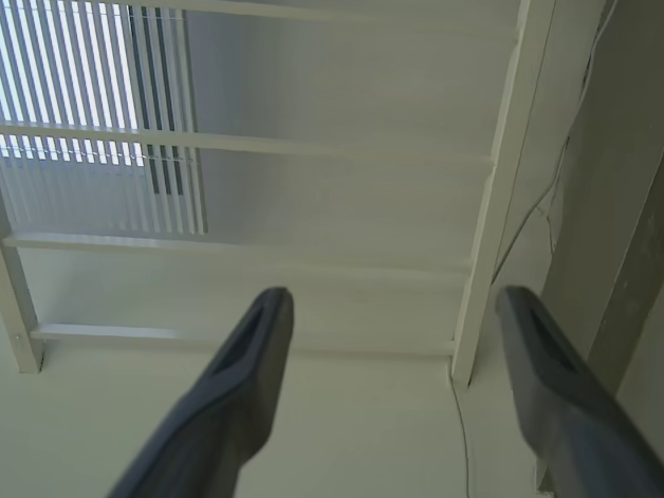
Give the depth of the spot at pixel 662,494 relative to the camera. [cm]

5.7

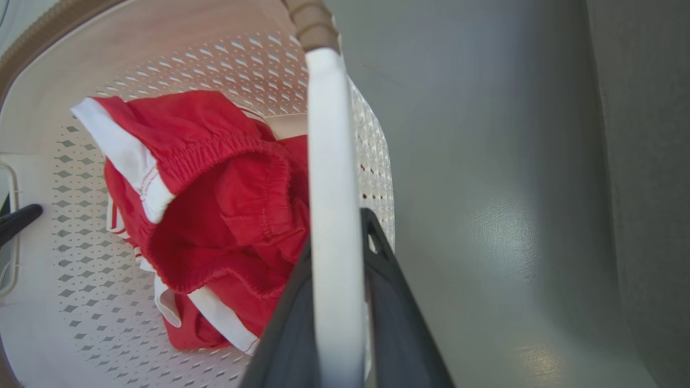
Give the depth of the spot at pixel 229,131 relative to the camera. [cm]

14.0

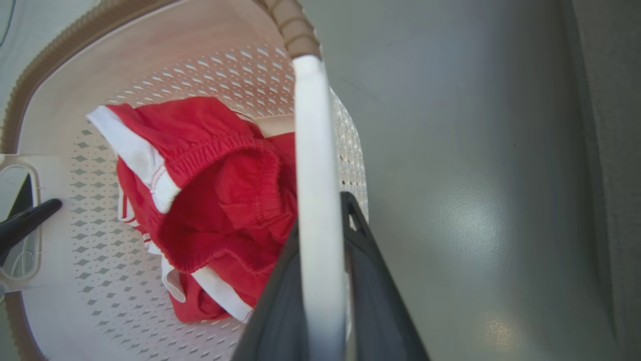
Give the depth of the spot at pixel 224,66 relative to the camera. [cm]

17.0

